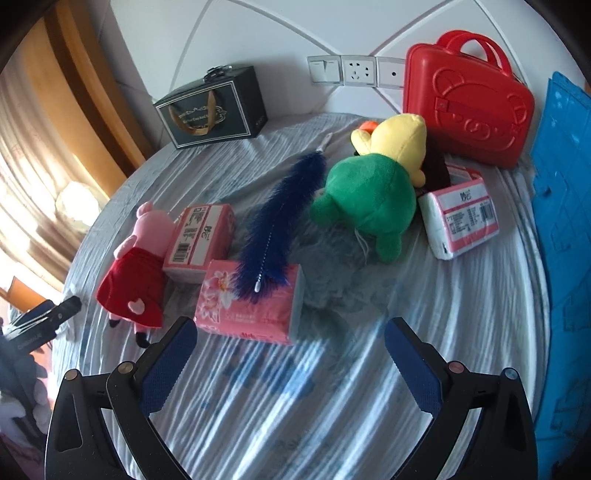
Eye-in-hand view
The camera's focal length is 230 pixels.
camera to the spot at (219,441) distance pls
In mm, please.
The estimated depth of the spot at (219,441) from the camera is 192 millimeters.
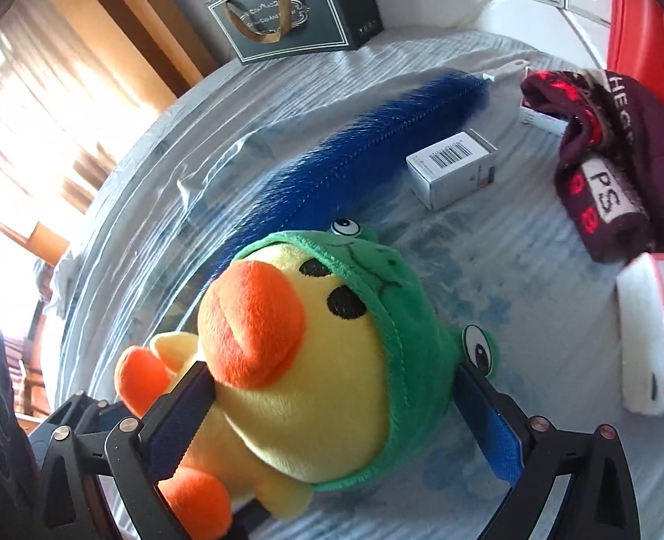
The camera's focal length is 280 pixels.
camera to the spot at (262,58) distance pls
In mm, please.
The estimated depth of the spot at (262,58) from the camera is 417 millimeters.
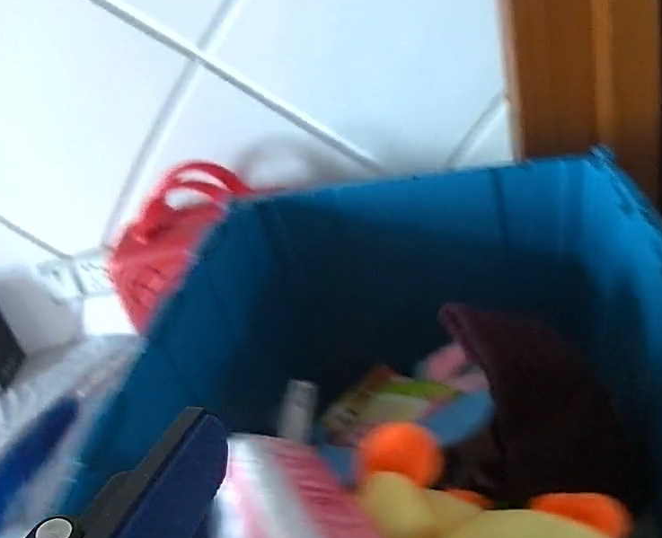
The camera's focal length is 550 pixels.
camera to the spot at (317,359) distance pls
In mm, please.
The estimated depth of the spot at (317,359) from the camera is 660 millimeters.
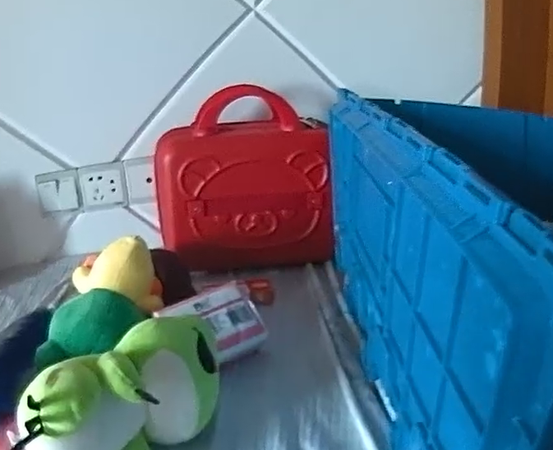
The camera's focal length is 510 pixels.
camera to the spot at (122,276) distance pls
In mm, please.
The estimated depth of the spot at (122,276) from the camera is 583 millimeters.
